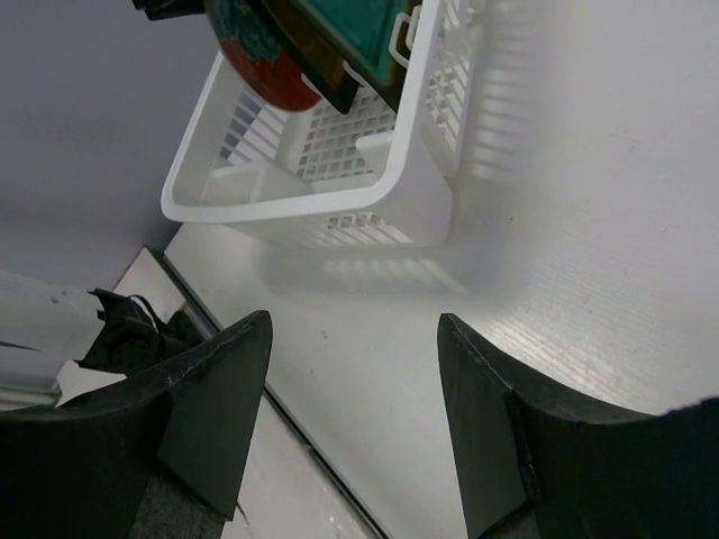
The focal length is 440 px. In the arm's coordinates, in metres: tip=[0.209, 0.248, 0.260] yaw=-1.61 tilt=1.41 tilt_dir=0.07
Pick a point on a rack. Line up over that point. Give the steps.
Rack: pixel (326, 209)
Going straight down, the gripper lands at: (541, 424)
Offset right in the picture ≈ -0.094 m
Offset up in the picture ≈ 0.141 m
Picture right, in the arm's axes = (cos(yaw), sin(yaw)) = (cos(-1.61), sin(-1.61)) = (-0.039, -0.999)
Picture up, in the arm's axes = (-sin(yaw), cos(yaw)) = (0.999, -0.039)
Move = offset right × picture right + offset up × picture up = -0.094 × (-0.039, -0.999) + 0.141 × (0.999, -0.039) = (0.145, 0.088) m
Goal = tip + move = (0.209, 0.248) + (0.145, 0.088) = (0.354, 0.336) m
Distance to move = √(0.145² + 0.088²) = 0.170 m
Already lined up (within 0.02 m)? 0.170 ≥ 0.02, so no
